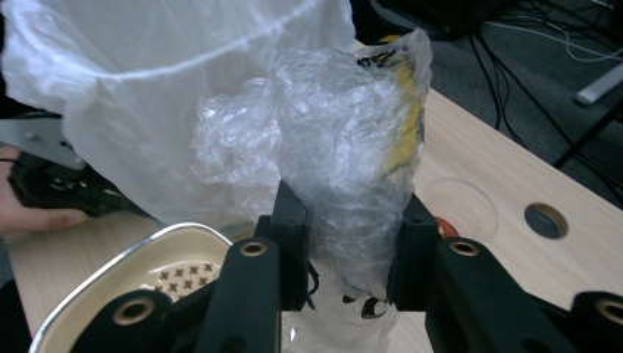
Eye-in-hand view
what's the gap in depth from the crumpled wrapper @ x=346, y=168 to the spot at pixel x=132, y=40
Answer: 223 millimetres
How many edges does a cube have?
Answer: Twelve edges
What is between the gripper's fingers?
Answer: Crumpled clear plastic wrapping
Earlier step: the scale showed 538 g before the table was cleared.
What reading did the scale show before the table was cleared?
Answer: 538 g
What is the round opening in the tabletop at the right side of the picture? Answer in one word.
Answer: Hole
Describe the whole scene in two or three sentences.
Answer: A black two-fingered gripper is working above a light wooden table, with crumpled clear plastic between its fingers. A white plastic bag hangs open at the upper left, and a cream-coloured container with small cross-shaped marks sits at the lower left. Part of a person's hand shows at the left edge, and black cables lie on the dark floor at the upper right.
